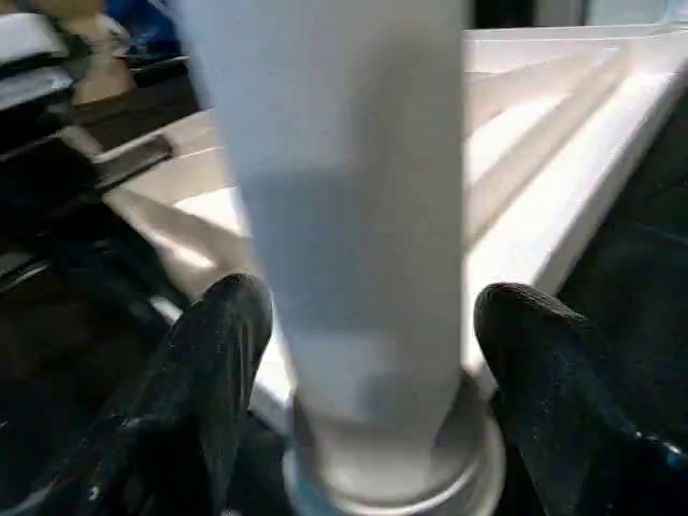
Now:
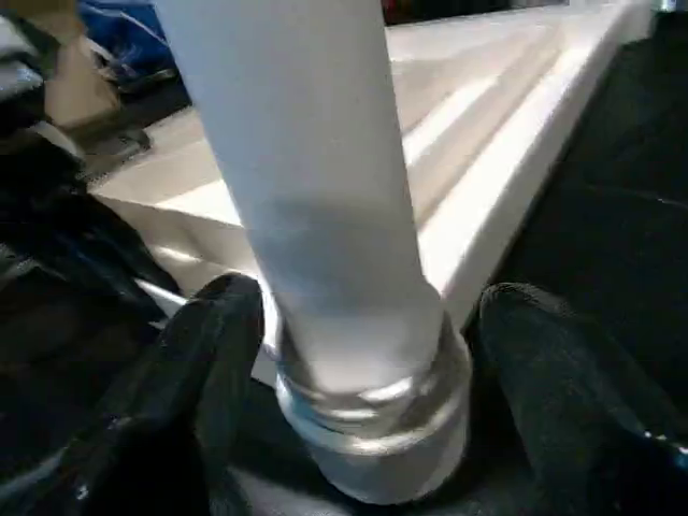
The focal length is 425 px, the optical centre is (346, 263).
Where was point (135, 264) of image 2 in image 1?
[149, 276]
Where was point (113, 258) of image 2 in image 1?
[126, 267]
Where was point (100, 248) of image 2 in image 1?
[113, 256]
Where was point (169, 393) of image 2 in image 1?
on the gripper
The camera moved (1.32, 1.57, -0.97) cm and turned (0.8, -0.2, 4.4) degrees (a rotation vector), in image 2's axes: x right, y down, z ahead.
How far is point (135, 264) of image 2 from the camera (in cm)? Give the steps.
Match in image 1: (149, 276)
Lens distortion: small
Corrected for the turn = (149, 276) rotated by (-0.8, 0.2, -4.4) degrees = (152, 297)
Parallax in y = 297 - 264 = 33 px
Pixels from centre = 297 - 263 = 34 px
Depth = (focal length · move down - pixels from centre · move ahead) / parallax = (425 · 1.57 - 34 · (-0.97)) / 33 = (667.25 - (-32.98)) / 33 = 700.23 / 33 = 21.2 cm
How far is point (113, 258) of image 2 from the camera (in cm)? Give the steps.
Match in image 1: (126, 267)
Lens distortion: small
Corrected for the turn = (126, 267) rotated by (-0.8, 0.2, -4.4) degrees = (129, 290)
Parallax in y = 290 - 258 = 32 px
Pixels from centre = 290 - 263 = 27 px
Depth = (focal length · move down - pixels from centre · move ahead) / parallax = (425 · 1.57 - 27 · (-0.97)) / 32 = (667.25 - (-26.19)) / 32 = 693.44 / 32 = 21.7 cm
